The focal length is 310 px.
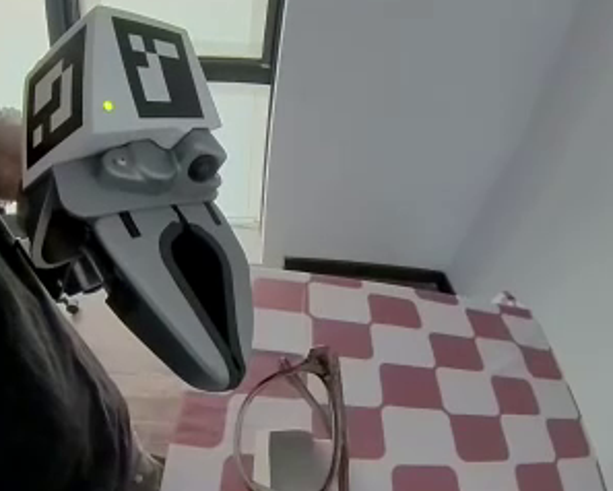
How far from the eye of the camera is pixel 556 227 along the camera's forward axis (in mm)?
1060

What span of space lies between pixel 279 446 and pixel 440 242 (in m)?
1.573

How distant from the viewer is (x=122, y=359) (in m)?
1.142

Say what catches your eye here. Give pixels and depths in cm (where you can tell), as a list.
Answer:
- checkered bench (467, 419): 33.3 cm
- glasses (339, 440)

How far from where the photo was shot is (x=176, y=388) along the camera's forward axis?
3.564 feet

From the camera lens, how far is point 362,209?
4.849 ft

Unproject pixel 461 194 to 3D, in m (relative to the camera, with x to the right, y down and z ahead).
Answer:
(0.734, -0.271, 1.470)

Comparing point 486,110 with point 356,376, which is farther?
point 486,110

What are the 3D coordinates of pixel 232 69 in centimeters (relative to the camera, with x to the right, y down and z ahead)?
(-30.6, -76.9, 133.3)

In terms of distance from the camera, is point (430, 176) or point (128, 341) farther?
point (430, 176)

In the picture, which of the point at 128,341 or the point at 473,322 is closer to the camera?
the point at 473,322

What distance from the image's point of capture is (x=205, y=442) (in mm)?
270

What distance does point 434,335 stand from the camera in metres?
0.446

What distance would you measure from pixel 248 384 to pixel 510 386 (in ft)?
1.271

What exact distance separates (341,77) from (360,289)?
935mm

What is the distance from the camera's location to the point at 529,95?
3.914 ft

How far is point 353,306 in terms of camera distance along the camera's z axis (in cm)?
46.8

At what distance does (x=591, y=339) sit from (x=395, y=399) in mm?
973
